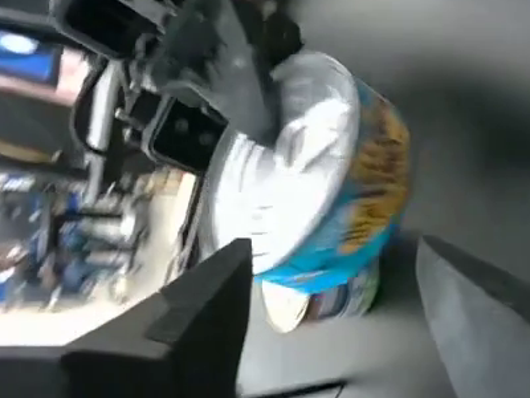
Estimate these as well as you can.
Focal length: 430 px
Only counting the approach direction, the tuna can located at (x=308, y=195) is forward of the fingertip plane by 2.9 cm.
